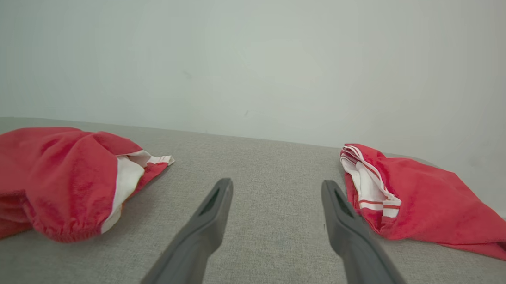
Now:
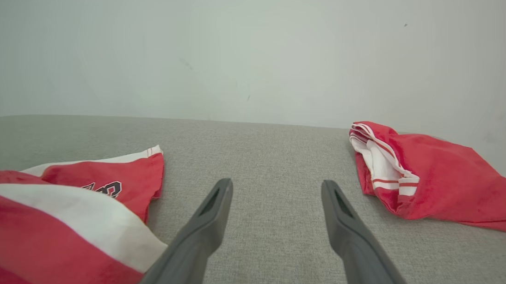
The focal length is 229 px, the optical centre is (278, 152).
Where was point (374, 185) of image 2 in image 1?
[361, 205]
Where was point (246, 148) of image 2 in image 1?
[242, 164]
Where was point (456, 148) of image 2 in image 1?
[439, 173]
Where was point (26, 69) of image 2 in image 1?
[28, 72]
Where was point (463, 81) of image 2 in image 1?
[450, 108]
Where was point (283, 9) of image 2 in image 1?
[283, 32]
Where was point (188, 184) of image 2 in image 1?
[185, 197]
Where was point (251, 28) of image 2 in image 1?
[252, 48]
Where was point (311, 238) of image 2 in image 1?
[300, 254]
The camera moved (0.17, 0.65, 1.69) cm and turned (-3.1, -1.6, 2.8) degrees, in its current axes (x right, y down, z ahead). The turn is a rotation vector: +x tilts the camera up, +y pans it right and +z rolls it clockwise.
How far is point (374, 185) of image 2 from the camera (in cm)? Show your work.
In image 1: (361, 205)
Lens distortion: small
With the camera's turn undone = (361, 205) rotated by (3.1, 1.6, -2.8) degrees = (370, 188)
Disparity in x = 370 - 374 = -4 px, too small to triangulate
Estimated depth ≈ 23.4 cm
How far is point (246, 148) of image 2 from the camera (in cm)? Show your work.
In image 1: (242, 164)
Lens distortion: small
With the camera's turn undone = (242, 164) rotated by (3.1, 1.6, -2.8) degrees = (249, 153)
Disparity in y = 153 - 148 = 5 px, too small to triangulate
Estimated depth ≈ 32.7 cm
